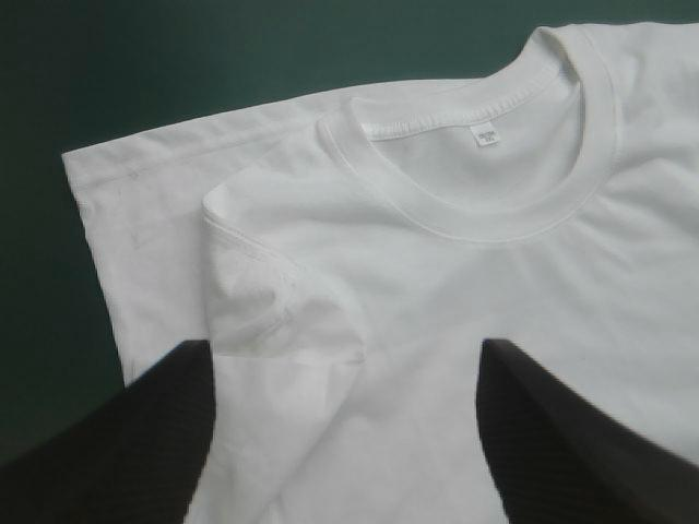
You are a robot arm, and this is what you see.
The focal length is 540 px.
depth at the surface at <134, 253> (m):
0.313
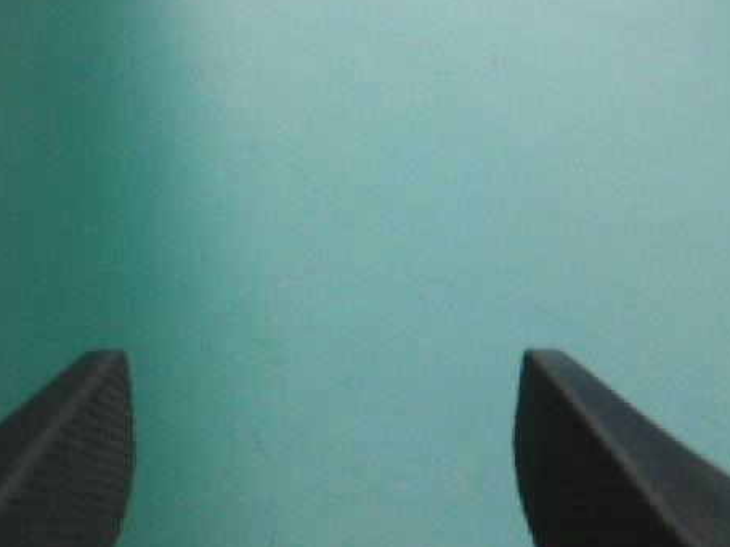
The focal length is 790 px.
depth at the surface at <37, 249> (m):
0.271
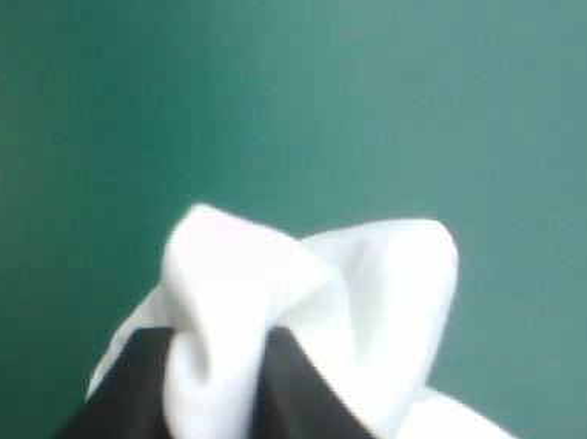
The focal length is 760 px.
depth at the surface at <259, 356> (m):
0.106
